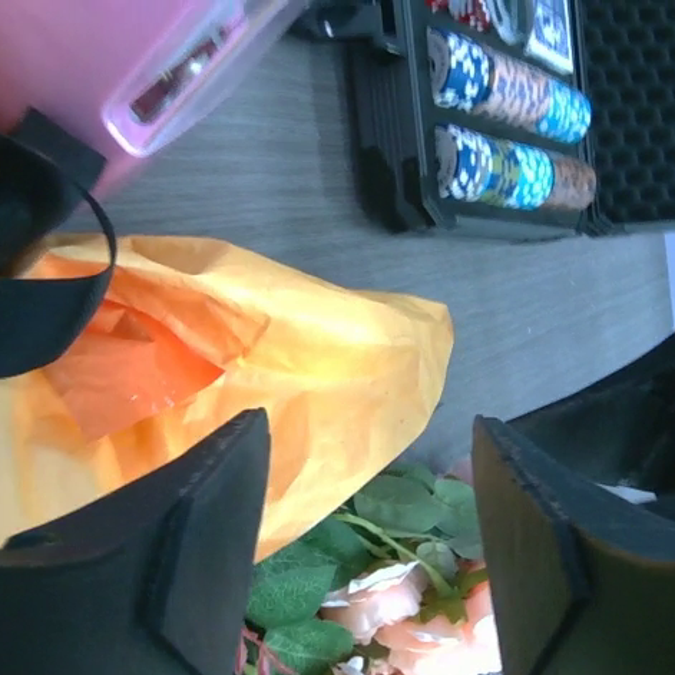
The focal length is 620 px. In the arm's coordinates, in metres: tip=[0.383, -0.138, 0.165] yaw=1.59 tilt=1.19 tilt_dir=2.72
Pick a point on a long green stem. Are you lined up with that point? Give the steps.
Long green stem: at (406, 552)
Where the gripper would land if it went straight down: (203, 422)
Gap right in the image: about 0.125 m
Gap up in the image: about -0.062 m
Image right, in the arm's axes = (cos(yaw), sin(yaw)) = (cos(1.59), sin(1.59)) = (-0.019, 1.000)
Image up, in the arm's axes = (-sin(yaw), cos(yaw)) = (-1.000, -0.019)
Move = gap right * image right + gap up * image up = 0.125 * (-0.019, 1.000) + (-0.062) * (-1.000, -0.019) = (0.060, 0.126) m
Goal = tip + move = (0.383, -0.138) + (0.060, 0.126) = (0.443, -0.012) m
Distance to move = sqrt(0.060^2 + 0.126^2) = 0.140 m
Lined up (within 0.02 m)? 0.140 >= 0.02, so no
